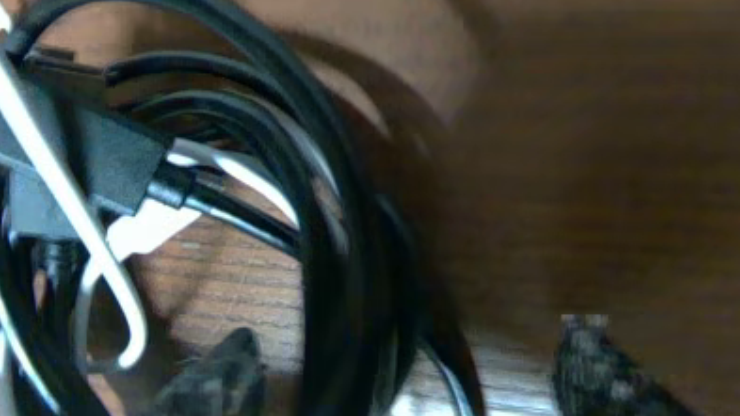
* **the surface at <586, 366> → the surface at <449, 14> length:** 0.063 m.
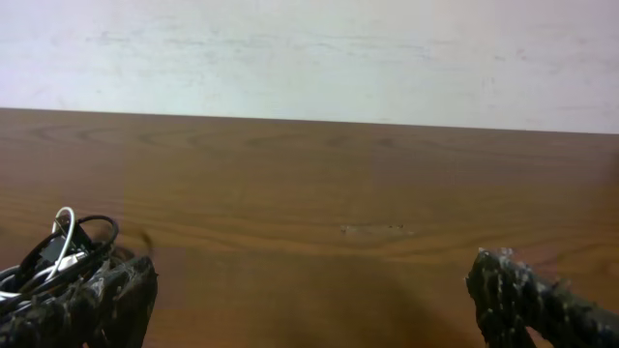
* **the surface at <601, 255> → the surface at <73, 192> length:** 0.619 m.
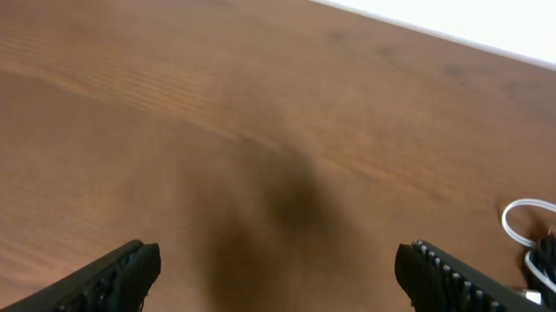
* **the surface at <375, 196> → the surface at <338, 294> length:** 0.111 m.
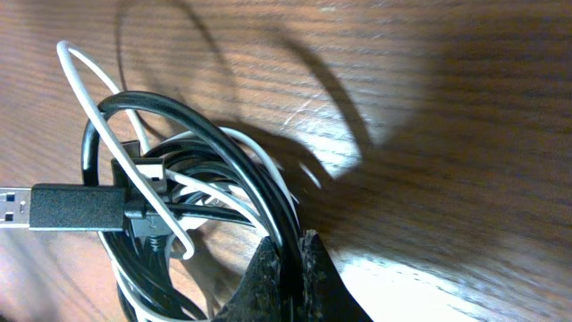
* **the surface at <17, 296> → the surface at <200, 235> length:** 0.297 m.
